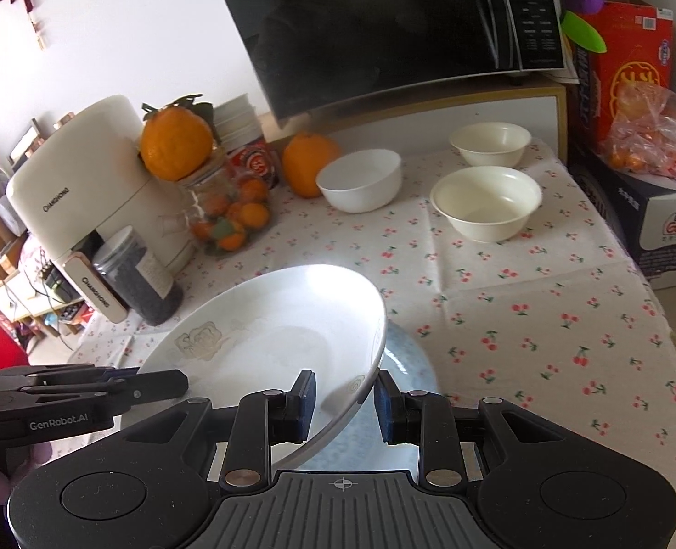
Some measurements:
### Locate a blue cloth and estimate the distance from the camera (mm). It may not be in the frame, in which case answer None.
None

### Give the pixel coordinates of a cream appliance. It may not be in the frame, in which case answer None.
column 77, row 181

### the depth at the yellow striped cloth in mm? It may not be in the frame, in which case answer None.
None

